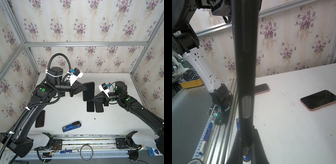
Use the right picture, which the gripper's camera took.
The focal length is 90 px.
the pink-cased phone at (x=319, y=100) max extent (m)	0.154
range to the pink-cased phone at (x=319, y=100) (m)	0.431
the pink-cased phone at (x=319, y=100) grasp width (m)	0.077
